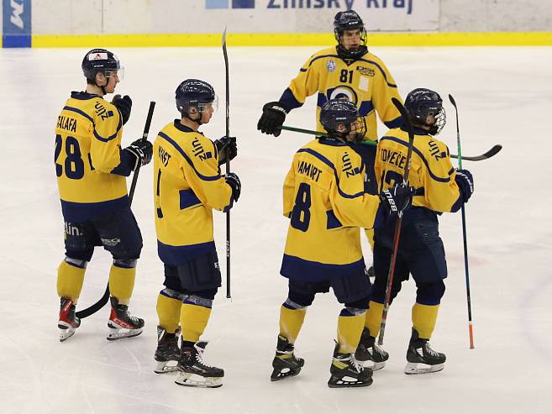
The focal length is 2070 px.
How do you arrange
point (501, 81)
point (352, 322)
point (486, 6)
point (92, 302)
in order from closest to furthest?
point (352, 322), point (92, 302), point (501, 81), point (486, 6)

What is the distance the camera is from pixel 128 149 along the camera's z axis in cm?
904

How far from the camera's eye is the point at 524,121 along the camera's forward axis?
19626 mm

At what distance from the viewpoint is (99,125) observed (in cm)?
886

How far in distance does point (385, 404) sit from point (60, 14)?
2194cm

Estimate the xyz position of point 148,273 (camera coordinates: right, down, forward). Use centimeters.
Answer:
(-70, 36, 1140)

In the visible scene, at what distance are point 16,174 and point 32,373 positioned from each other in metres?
7.10

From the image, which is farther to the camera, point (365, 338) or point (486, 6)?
point (486, 6)

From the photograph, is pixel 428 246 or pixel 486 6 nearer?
pixel 428 246

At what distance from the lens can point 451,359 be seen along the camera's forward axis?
8.99 metres

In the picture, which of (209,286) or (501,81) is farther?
(501,81)

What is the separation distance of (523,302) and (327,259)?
2590 mm

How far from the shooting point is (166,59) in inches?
1072

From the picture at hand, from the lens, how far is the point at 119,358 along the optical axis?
900 centimetres

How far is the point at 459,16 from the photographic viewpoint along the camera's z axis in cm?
2992

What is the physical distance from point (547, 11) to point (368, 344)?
21.5 meters

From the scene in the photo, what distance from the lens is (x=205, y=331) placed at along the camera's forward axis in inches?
381

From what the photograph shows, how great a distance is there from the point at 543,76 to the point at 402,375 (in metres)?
16.3

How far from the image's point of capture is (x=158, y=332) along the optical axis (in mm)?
8839

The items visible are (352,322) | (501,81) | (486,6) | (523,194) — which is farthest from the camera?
(486,6)

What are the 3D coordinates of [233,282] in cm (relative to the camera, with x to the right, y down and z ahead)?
(-22, 40, 1107)

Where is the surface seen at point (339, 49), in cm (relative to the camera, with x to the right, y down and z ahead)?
(33, -83, 1093)

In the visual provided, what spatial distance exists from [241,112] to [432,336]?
10644mm
